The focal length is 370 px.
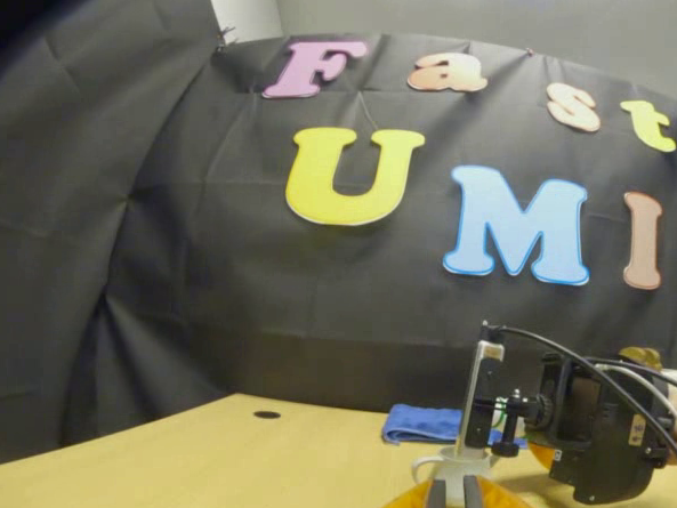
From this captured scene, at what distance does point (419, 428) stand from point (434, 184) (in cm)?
69.9

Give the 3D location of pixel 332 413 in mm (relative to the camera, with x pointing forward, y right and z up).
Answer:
(783, -31, -417)

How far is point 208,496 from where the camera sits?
32.2 centimetres

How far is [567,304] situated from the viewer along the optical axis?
2.559 feet

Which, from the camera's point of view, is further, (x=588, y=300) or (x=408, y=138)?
(x=408, y=138)

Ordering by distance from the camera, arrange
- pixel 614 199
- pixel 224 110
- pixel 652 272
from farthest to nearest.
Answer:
pixel 224 110 > pixel 614 199 > pixel 652 272

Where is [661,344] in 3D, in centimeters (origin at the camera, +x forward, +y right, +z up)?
(69.0, 89.1, -25.1)

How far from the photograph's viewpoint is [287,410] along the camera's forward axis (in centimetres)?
78.3

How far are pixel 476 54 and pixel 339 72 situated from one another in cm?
53.3

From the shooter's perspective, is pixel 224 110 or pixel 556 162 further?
pixel 224 110

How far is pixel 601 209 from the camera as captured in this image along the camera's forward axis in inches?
33.77

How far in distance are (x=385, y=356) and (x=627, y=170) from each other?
102.2cm

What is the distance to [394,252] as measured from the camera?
897 millimetres

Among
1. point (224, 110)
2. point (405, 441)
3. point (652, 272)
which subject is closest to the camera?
point (405, 441)

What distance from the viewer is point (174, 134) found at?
42.52 inches

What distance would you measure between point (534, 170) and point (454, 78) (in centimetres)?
52.3

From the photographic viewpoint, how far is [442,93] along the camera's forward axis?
1.106 m

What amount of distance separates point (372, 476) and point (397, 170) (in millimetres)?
840

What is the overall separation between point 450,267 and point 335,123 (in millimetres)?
626

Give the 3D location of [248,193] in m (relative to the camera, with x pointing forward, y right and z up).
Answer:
(0.994, -0.258, 0.196)

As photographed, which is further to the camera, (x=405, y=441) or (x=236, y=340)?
(x=236, y=340)

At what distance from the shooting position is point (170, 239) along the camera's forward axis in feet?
3.159

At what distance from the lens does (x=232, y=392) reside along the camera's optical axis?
0.895m
